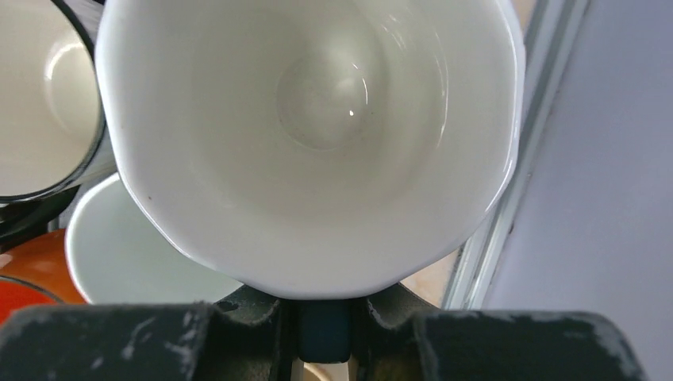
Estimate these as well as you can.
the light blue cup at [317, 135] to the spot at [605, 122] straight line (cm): 20.2
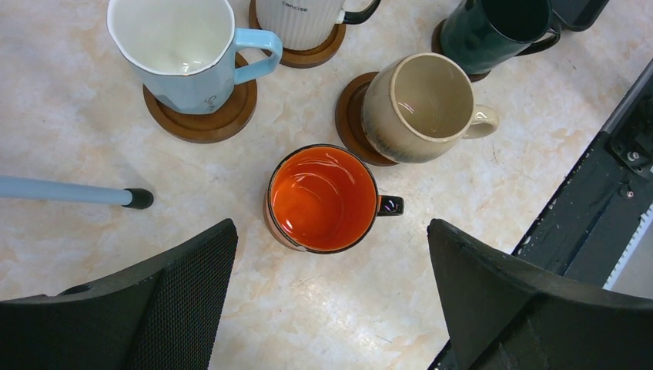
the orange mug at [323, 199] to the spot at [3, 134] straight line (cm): 29.9
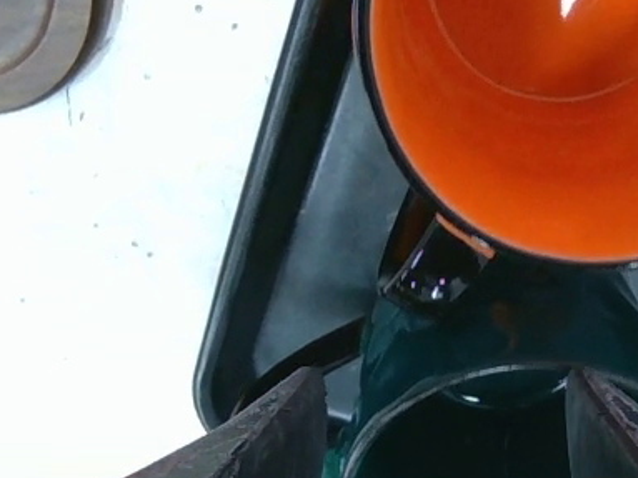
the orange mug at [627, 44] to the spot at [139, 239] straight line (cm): 16.0
